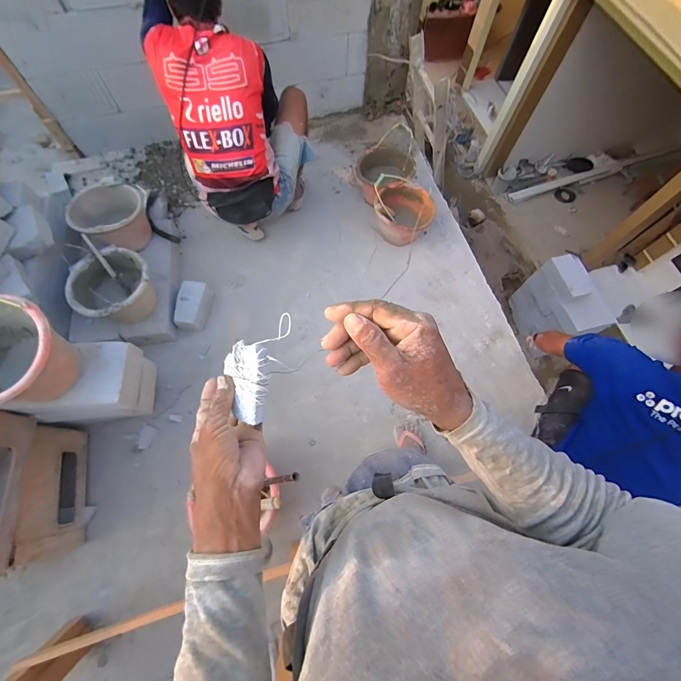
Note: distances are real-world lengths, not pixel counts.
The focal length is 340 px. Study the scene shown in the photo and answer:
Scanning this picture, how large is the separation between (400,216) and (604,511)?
163.7 centimetres

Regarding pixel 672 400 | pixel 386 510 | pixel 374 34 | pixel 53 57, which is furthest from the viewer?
pixel 374 34

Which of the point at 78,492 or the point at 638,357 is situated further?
the point at 78,492

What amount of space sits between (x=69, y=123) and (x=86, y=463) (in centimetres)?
181.0

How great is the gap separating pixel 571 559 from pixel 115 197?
1.90 metres

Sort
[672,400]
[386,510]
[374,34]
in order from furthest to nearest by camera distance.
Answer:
1. [374,34]
2. [672,400]
3. [386,510]

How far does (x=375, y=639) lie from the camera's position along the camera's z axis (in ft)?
0.70

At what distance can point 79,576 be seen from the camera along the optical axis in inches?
46.71

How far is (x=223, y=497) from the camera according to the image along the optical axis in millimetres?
310

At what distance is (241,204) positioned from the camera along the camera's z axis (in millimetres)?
1374

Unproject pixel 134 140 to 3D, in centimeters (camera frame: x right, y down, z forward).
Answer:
(-123.7, -120.4, 203.5)

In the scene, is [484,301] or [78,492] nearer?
[78,492]

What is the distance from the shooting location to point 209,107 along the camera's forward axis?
3.924 ft

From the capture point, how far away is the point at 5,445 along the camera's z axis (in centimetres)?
101.3

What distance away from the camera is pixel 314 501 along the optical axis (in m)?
1.32

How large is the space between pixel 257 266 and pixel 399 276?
2.358ft

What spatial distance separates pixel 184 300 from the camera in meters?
1.53

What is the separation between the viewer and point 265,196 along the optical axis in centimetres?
139.2

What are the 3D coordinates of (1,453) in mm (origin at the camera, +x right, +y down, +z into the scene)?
(-1004, 335, 1001)

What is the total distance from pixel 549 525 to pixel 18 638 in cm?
179.4

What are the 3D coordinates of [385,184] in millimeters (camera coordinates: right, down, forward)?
(222, -776, 1679)

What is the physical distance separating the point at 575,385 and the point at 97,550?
5.868ft

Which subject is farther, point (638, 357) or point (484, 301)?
point (484, 301)
